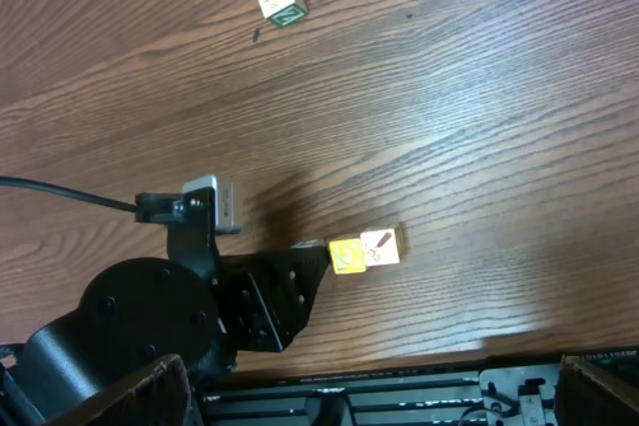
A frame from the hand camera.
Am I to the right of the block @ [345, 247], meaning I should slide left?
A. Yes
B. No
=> A
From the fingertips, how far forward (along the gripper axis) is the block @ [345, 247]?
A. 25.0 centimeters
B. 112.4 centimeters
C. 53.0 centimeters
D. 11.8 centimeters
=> A
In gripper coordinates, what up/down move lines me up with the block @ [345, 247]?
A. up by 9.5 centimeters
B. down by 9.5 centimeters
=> B
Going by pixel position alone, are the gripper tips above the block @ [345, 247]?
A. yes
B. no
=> B
